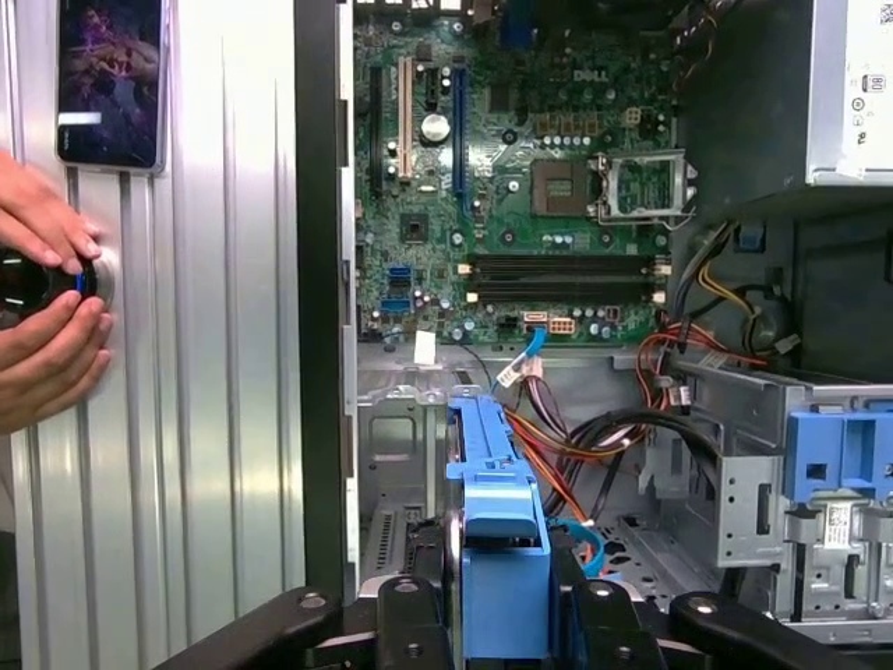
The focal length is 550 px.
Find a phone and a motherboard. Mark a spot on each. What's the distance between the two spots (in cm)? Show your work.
Phone: pixel (113, 41), depth ≈ 40.3 cm
Motherboard: pixel (519, 166), depth ≈ 41.6 cm
Offset across the image ≈ 31.4 cm
Depth offset = 41.6 - 40.3 = 1.3 cm
Total distance = sqrt(offset across the image^2 + depth offset^2) = sqrt(31.4^2 + 1.3^2) = 31.4 cm
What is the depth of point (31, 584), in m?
0.440
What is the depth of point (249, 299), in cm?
43.4
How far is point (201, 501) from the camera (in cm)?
44.3
